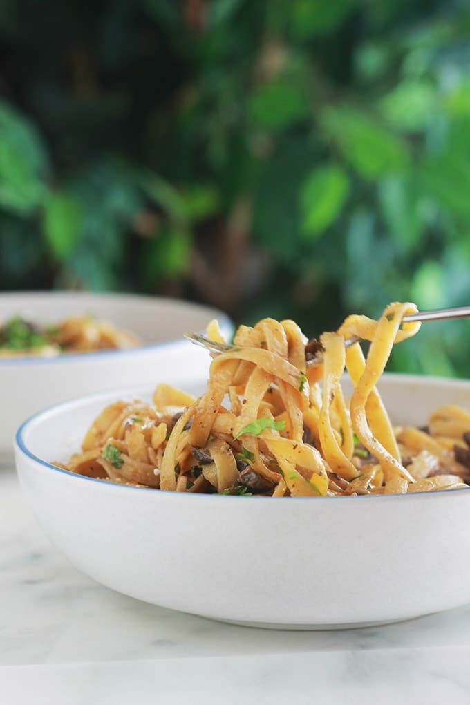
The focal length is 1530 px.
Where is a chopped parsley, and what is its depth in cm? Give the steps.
Pixel: (261, 426)
Edges: (235, 436), (285, 421)
Size in the image = sqrt((285 - 235)^2 + (436 - 421)^2) = 52 px
Physical size: about 2.1 cm
Distance = focal length * physical size / size in the image = 1530 * 2.1 / 52 = 61.8 cm
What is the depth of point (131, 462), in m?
0.641
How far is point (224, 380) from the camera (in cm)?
63.5
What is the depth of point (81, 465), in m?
0.655
